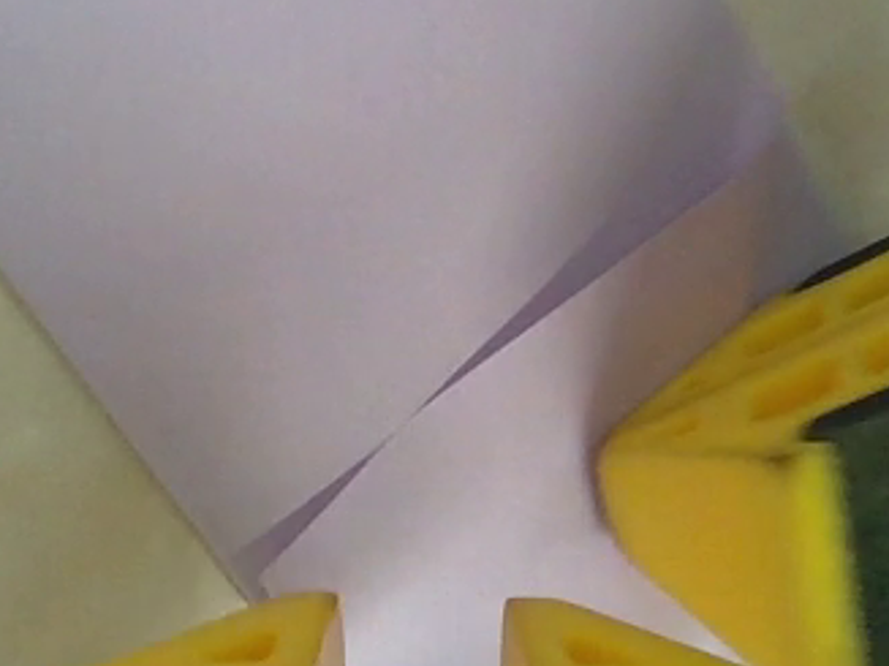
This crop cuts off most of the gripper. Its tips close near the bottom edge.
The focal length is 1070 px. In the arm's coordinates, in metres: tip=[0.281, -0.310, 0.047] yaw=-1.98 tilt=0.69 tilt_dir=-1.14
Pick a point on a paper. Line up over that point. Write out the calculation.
Paper: pixel (471, 509)
Where the gripper would land: (293, 572)
Error right in the image ≈ 0.023 m
Error up in the image ≈ 0.005 m
Image right, in the arm's axes = (cos(yaw), sin(yaw)) = (cos(-1.98), sin(-1.98)) = (-0.398, -0.917)
Image up, in the arm's axes = (-sin(yaw), cos(yaw)) = (0.917, -0.398)
Move = error right × image right + error up × image up = 0.023 × (-0.398, -0.917) + 0.005 × (0.917, -0.398) = (-0.005, -0.023) m
Target = tip + move = (0.281, -0.310) + (-0.005, -0.023) = (0.276, -0.333) m
Distance to move = √((-0.005)² + (-0.023)²) = 0.024 m
Already lined up (within 0.02 m)? 0.024 ≥ 0.02, so no
